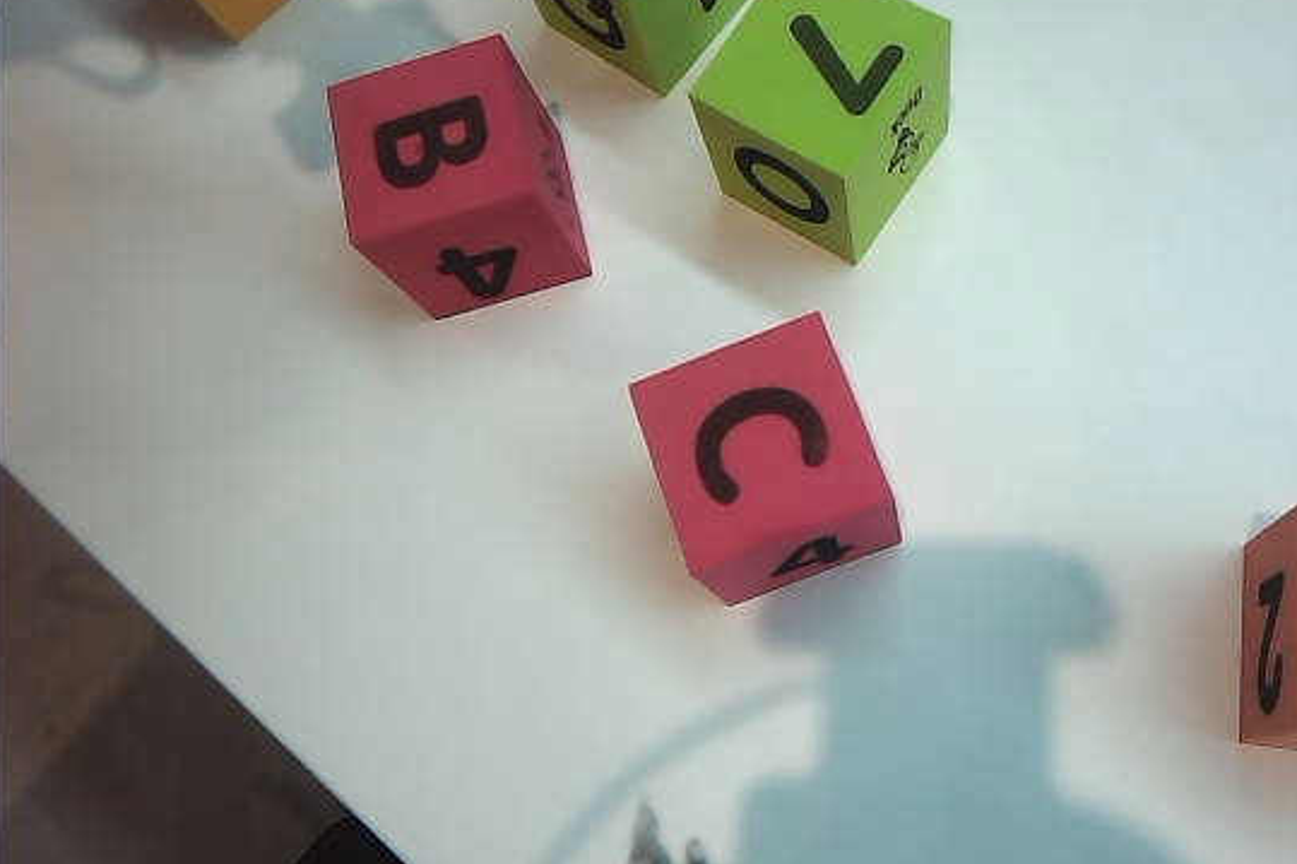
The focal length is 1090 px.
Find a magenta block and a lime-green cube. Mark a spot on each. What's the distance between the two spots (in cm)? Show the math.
Magenta block: at (455, 174), depth ≈ 28.8 cm
Lime-green cube: at (824, 97), depth ≈ 27.8 cm
Offset in the image plane ≈ 9.8 cm
Depth offset = 28.8 − 27.8 = 1.0 cm
Distance = √(offset in the image plane² + depth offset²) = √(9.8² + 1.0²) = 9.9 cm
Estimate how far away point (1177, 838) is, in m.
0.266
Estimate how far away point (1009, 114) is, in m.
0.326
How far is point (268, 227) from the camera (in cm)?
35.2
